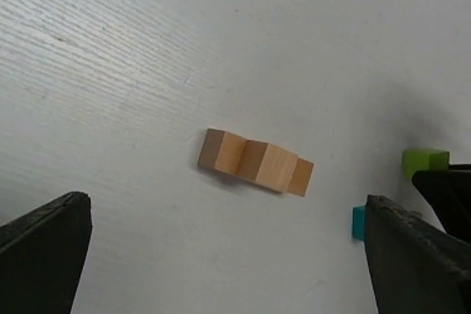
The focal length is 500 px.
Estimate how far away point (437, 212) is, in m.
0.389
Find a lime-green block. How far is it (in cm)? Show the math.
Pixel: (416, 158)
Opposite edges: (402, 164), (448, 164)
Apparent size = 448 − 402 = 46 px
Actual size ≈ 3.7 cm
Distance from the camera = focal length × actual size / apparent size = 500 × 3.7 / 46 = 40.2 cm
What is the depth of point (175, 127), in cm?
31.8
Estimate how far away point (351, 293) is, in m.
0.410
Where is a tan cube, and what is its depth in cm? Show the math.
Pixel: (267, 164)
Opposite edges: (241, 155), (292, 174)
Apparent size = √((292 − 241)² + (174 − 155)²) = 54 px
Actual size ≈ 3.3 cm
Distance from the camera = focal length × actual size / apparent size = 500 × 3.3 / 54 = 30.6 cm
